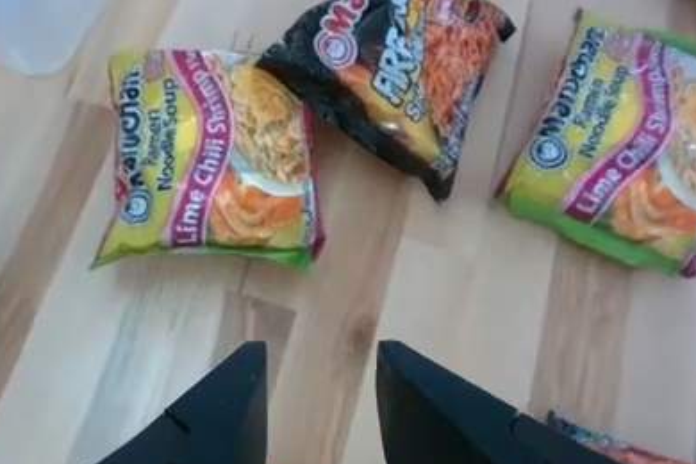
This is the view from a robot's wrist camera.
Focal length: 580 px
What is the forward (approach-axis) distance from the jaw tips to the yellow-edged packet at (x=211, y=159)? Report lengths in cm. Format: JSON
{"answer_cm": 19.1}
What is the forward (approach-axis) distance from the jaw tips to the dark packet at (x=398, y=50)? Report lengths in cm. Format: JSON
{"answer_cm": 22.4}
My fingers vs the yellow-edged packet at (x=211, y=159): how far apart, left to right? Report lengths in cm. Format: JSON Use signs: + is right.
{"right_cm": -3.8}
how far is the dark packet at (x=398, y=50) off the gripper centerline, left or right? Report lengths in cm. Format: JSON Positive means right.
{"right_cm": 5.7}
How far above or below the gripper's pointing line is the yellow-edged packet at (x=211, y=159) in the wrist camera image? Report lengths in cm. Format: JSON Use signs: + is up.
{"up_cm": 0.7}
